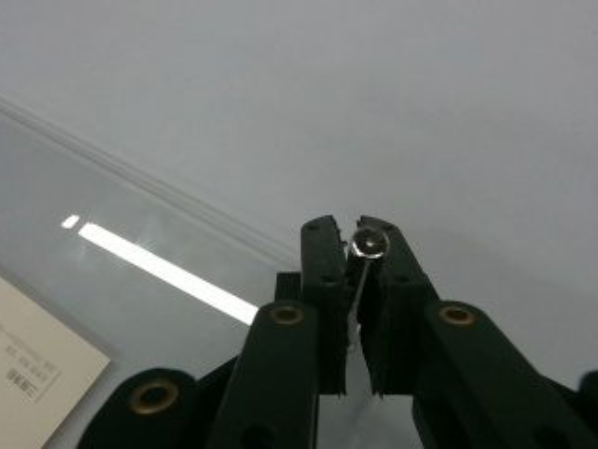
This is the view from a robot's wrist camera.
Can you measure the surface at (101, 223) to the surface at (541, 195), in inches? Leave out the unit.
6.2

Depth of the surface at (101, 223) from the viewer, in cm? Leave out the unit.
14.5

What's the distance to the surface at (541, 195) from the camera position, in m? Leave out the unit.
0.144

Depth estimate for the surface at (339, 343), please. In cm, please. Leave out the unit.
7.5

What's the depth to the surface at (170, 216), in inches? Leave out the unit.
5.7

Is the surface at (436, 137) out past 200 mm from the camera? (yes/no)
no

